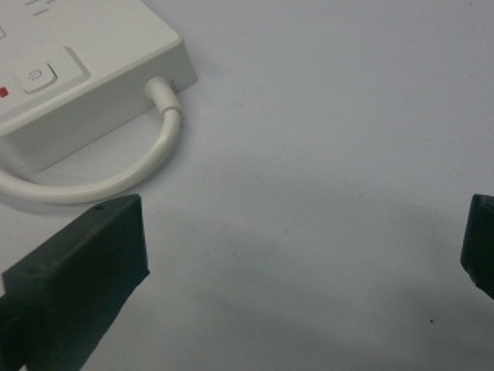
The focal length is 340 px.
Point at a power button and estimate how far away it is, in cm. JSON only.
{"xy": [36, 76], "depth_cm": 13.8}
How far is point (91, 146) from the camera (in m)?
0.152
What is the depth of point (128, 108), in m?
0.154
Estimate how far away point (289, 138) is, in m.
0.147
